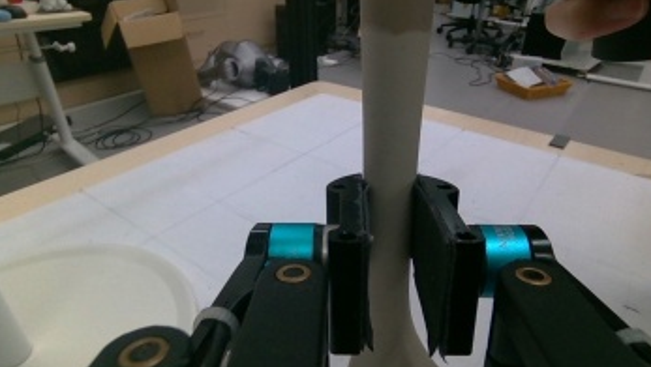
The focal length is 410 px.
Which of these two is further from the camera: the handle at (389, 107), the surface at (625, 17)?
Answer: surface at (625, 17)
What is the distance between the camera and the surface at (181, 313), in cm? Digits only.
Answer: 27.5
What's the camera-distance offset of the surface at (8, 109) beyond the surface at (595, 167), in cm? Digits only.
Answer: 165.2
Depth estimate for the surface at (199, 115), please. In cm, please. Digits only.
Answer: 229.2
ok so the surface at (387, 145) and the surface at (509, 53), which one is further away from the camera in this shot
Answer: surface at (509, 53)
